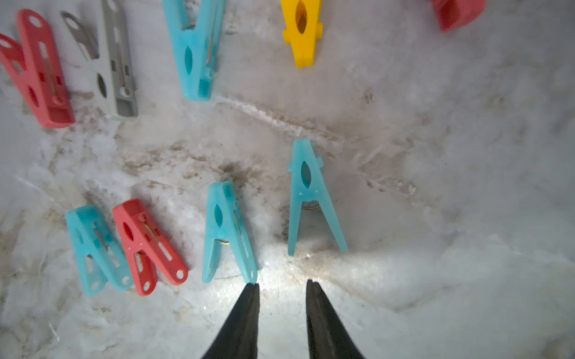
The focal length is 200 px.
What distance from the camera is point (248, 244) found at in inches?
4.54

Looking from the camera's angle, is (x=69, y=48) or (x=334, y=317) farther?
(x=69, y=48)

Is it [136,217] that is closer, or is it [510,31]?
[510,31]

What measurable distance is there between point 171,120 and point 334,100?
0.089 meters

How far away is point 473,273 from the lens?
0.328 feet

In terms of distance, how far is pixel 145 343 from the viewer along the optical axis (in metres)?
0.146

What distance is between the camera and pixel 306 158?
0.092 metres

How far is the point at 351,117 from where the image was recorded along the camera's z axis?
0.097 m

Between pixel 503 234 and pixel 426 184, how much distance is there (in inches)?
1.64

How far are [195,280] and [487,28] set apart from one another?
18.9cm

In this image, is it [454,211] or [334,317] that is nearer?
[334,317]

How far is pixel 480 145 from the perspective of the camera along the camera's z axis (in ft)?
0.295

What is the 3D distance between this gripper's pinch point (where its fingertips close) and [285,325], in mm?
43

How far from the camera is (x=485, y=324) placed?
103 millimetres

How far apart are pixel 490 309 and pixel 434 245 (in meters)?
0.042

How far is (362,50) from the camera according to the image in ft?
0.300

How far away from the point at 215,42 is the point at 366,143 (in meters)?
0.086

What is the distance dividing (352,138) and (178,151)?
0.095 metres

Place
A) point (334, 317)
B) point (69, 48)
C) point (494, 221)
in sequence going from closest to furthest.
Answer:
1. point (334, 317)
2. point (494, 221)
3. point (69, 48)

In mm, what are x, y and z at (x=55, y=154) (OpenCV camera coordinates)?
(-148, -14, 130)

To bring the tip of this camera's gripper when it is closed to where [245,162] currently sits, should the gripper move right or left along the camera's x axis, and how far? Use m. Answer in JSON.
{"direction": "left", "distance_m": 0.022}

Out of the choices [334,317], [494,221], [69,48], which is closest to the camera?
[334,317]

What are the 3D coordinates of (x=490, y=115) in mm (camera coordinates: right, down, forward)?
(90, -25, 88)

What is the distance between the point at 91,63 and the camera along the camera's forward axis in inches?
3.99

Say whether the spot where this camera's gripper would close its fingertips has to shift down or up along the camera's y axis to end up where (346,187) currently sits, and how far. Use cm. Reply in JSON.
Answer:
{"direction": "up", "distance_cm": 4.6}

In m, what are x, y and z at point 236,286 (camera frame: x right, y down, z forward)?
(-0.029, 0.062, 0.125)

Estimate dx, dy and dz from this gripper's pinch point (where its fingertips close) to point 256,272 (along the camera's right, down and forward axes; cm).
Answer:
(-1.6, 0.0, 2.2)
